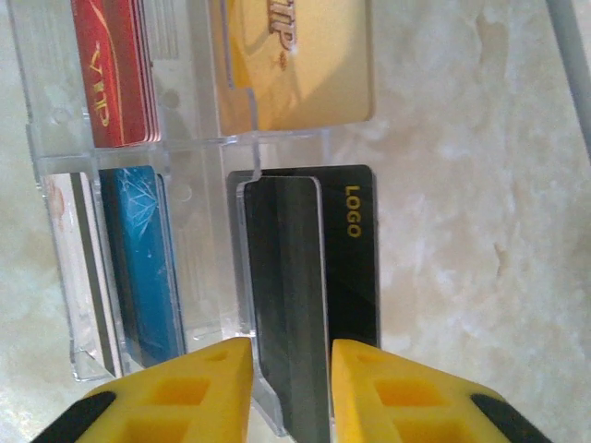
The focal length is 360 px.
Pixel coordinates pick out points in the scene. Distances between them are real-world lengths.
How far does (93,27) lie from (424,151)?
7.65 inches

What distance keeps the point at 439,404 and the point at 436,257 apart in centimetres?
20.6

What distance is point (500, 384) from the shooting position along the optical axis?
0.296m

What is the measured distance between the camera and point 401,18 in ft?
0.718

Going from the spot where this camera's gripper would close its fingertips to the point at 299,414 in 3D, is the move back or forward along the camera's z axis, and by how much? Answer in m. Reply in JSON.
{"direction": "forward", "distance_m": 0.018}

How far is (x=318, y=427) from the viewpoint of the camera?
0.105 metres

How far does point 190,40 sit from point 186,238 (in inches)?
3.79

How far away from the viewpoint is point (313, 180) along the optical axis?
97 millimetres

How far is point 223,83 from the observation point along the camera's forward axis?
0.381 feet

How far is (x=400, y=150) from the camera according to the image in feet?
0.762

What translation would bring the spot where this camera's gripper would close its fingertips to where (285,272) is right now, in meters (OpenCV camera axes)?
(-0.002, -0.020, 0.018)

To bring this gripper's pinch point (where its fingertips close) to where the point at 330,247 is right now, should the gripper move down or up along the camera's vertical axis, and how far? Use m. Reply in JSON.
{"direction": "up", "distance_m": 0.028}

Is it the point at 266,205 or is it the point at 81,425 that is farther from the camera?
the point at 266,205

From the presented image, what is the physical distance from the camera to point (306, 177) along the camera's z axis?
9.9 cm

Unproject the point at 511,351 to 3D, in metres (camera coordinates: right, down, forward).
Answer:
(0.181, 0.104, 0.294)

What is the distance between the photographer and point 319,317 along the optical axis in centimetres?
10.1

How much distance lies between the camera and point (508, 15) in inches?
9.61

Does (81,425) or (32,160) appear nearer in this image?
(81,425)

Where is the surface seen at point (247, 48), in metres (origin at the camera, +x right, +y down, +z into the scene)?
(-0.013, -0.053, 0.110)

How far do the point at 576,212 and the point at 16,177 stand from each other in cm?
38.6

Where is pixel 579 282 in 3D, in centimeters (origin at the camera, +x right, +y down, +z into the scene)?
(25.0, 5.0, 31.0)

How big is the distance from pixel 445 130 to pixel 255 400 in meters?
0.204

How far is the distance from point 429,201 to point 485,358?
14.2 cm

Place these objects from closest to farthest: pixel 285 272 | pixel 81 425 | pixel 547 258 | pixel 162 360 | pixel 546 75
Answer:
1. pixel 81 425
2. pixel 285 272
3. pixel 162 360
4. pixel 546 75
5. pixel 547 258

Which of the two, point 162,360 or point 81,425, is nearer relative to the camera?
point 81,425

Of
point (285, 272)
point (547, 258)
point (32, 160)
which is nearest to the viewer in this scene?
point (285, 272)

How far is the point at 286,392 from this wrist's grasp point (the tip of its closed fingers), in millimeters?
31
